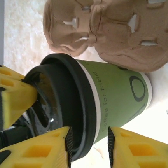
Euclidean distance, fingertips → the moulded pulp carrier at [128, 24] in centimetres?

15.3 cm

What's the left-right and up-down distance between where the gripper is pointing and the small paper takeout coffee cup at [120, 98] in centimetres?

2.5 cm right / 0.0 cm up

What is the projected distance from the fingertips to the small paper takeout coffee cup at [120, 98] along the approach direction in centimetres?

3.8 cm

